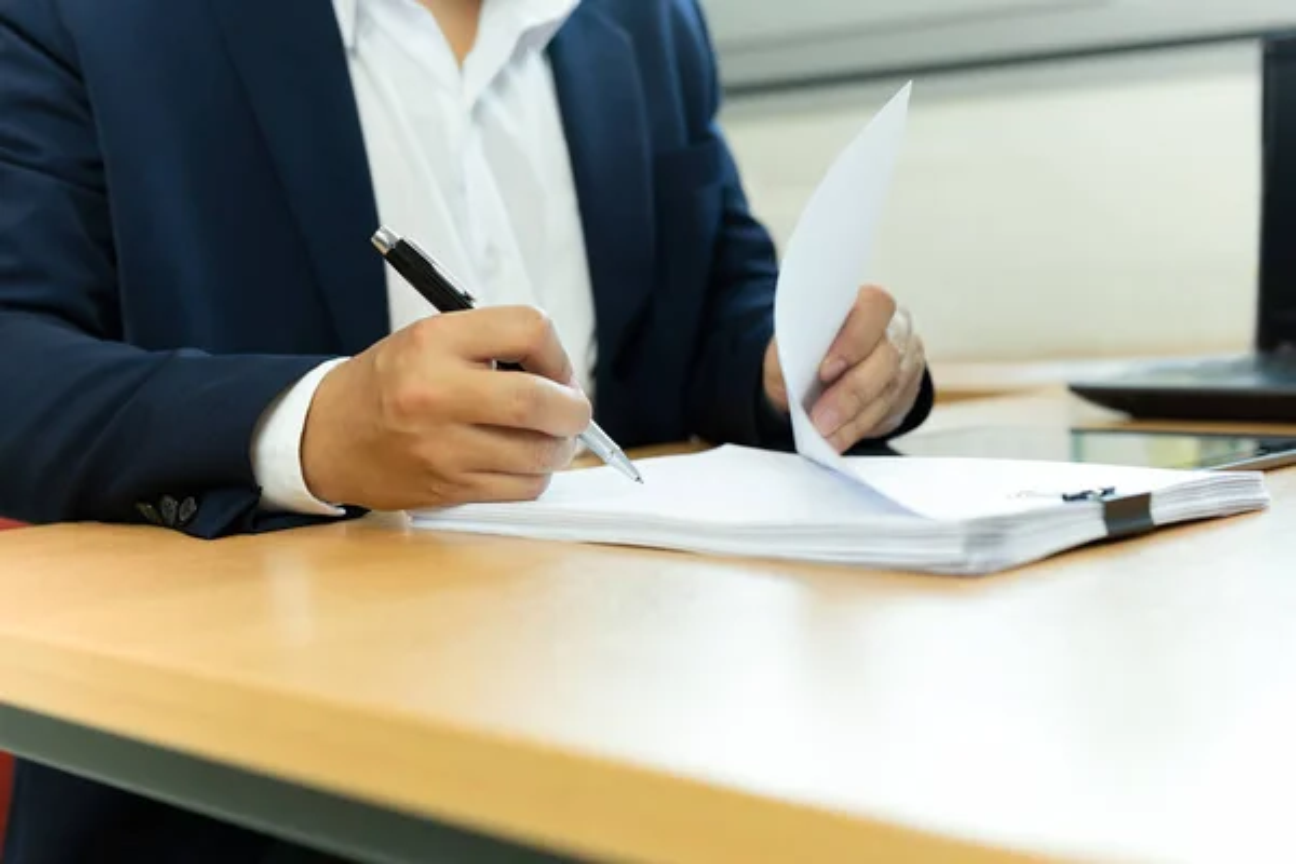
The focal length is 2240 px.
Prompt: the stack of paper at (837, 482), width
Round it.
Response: 8 in

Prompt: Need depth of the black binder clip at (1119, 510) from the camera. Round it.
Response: 36 in

